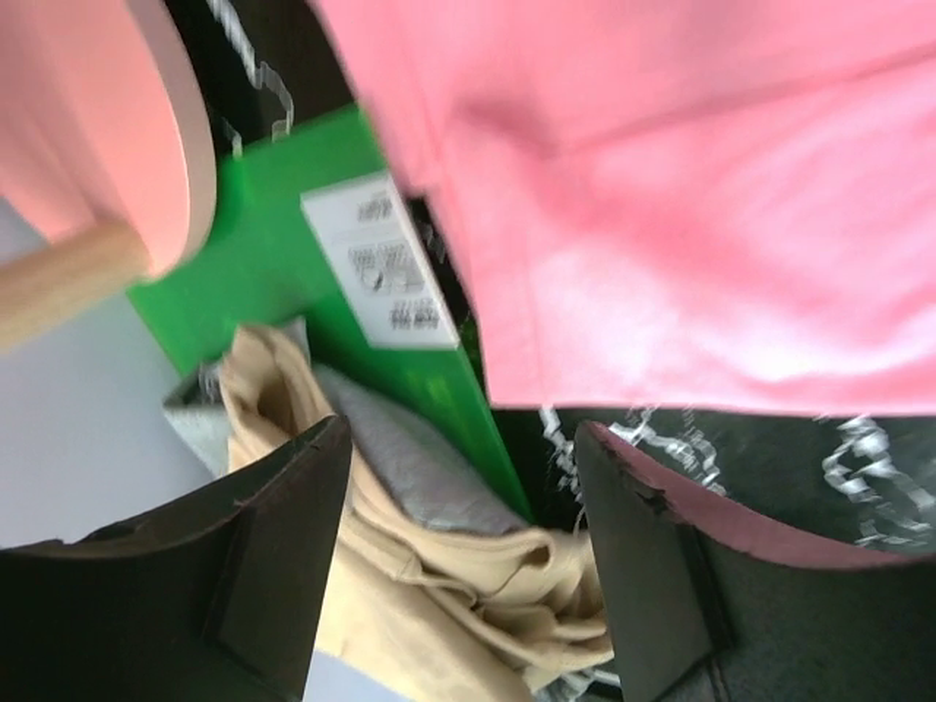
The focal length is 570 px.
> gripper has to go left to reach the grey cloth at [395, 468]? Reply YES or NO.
YES
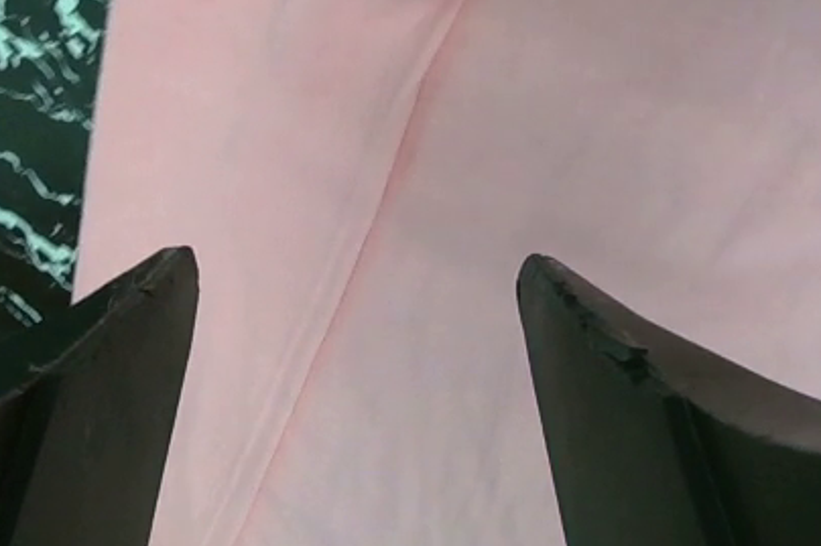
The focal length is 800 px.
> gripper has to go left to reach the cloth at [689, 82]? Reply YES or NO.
NO
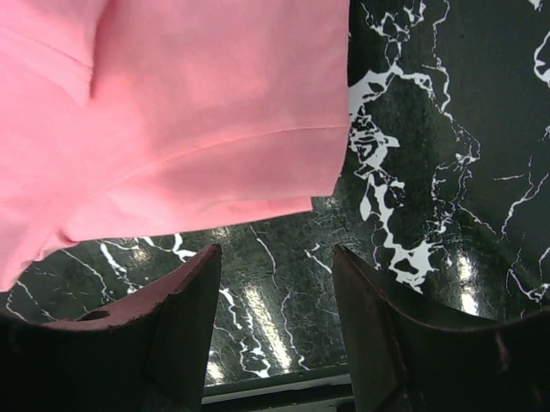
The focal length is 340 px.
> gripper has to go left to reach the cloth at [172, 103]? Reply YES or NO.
YES
